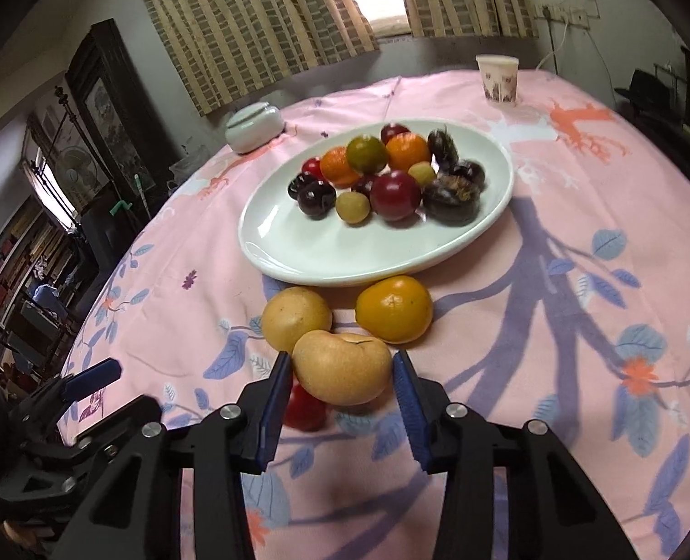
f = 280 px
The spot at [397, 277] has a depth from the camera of 5.9 inches.
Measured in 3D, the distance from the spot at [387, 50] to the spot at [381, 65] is 3.0 inches.
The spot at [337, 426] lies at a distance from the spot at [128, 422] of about 4.3 inches.
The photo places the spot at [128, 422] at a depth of 3.5 inches.
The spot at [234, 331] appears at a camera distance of 8.2 inches.
